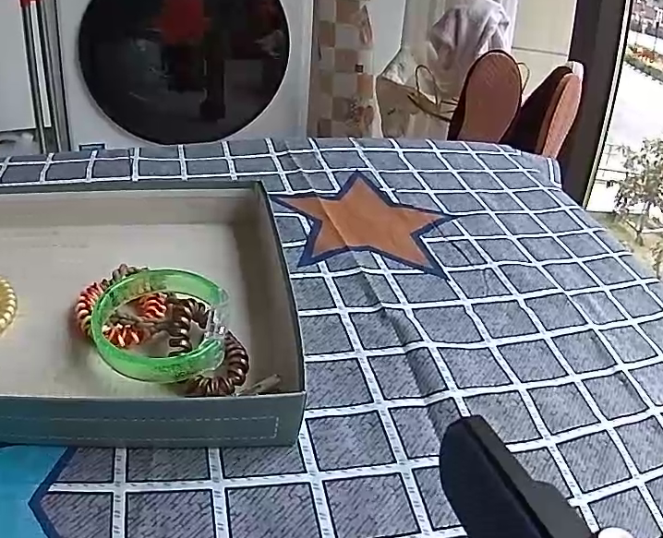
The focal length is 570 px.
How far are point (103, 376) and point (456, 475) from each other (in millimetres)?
227

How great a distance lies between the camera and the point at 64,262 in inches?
13.80

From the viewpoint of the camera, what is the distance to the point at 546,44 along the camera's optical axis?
56.01 inches

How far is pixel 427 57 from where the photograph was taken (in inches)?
41.24

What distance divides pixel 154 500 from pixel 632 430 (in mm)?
259

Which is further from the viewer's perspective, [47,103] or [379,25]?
[379,25]

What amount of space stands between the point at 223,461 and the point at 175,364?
51mm

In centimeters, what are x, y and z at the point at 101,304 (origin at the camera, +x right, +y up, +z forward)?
(-12.0, -1.9, 28.1)

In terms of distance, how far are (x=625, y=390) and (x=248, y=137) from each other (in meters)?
1.210

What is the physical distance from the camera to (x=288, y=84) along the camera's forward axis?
4.443 feet

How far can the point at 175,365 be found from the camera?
259 mm

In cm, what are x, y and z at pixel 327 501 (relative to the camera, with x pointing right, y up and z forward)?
(0.2, -10.1, 23.4)

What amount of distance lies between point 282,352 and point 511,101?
76.7 centimetres

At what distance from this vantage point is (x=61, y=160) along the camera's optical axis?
0.485m

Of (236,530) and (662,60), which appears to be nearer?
(236,530)

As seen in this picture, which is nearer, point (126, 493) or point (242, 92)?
point (126, 493)

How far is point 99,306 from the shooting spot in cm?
27.9

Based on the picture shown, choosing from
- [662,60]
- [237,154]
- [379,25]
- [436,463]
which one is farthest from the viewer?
[379,25]

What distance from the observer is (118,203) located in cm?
38.9

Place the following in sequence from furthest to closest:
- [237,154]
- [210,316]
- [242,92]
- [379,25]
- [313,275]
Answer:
[379,25]
[242,92]
[237,154]
[313,275]
[210,316]

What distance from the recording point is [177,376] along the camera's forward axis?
262mm

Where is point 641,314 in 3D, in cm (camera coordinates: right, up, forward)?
(23.6, -3.3, 38.1)

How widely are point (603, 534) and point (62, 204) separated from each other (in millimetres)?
400
